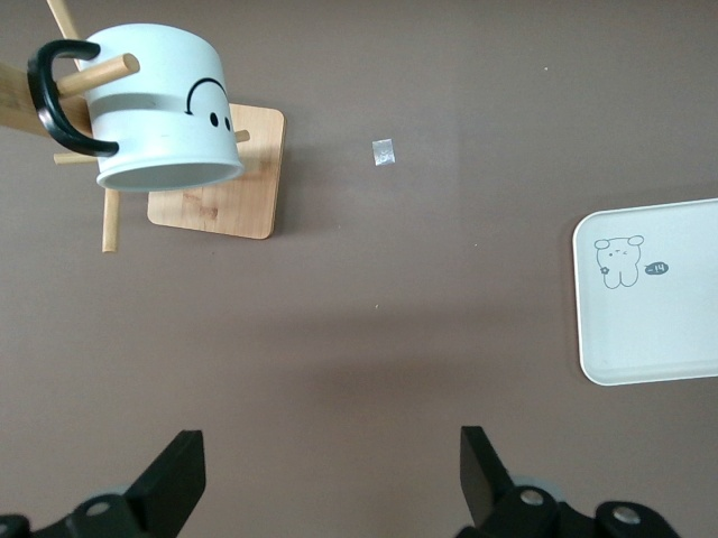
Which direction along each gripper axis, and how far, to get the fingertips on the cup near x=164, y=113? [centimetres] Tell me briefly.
11.0 cm left, 15.0 cm up and 11.0 cm forward.
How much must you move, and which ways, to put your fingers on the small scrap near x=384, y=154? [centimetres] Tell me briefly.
3.6 cm right, 17.7 cm up and 38.9 cm forward, gripper frame.
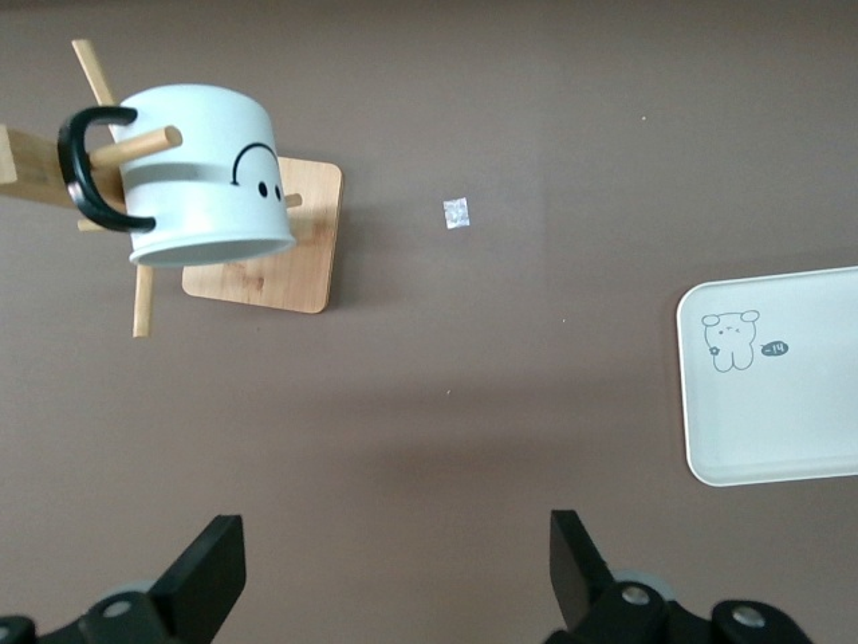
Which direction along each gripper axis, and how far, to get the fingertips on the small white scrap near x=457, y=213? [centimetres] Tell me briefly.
3.6 cm right, 14.9 cm up and 40.4 cm forward.
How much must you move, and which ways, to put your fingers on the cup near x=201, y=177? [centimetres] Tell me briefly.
11.4 cm left, 13.2 cm up and 12.4 cm forward, gripper frame.
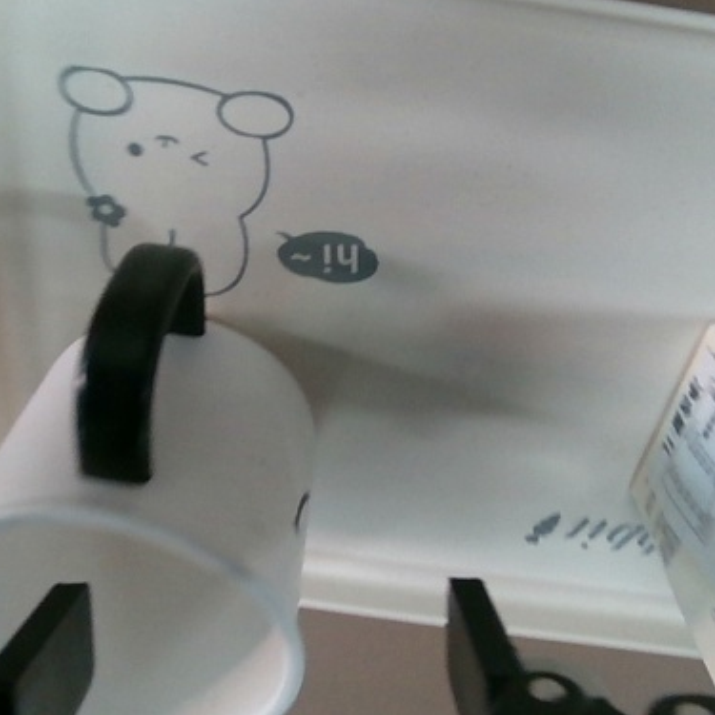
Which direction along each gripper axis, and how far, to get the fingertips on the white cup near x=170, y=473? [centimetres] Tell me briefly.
2.3 cm left, 3.0 cm up and 0.4 cm forward.
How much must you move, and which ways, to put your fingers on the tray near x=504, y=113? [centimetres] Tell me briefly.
5.7 cm right, 11.4 cm up and 3.1 cm forward, gripper frame.
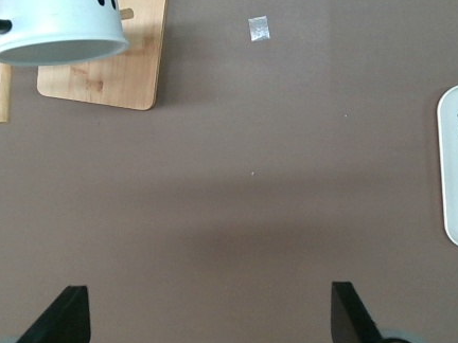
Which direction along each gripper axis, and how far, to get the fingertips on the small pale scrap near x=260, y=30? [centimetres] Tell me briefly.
3.8 cm right, 17.0 cm up and 39.2 cm forward.
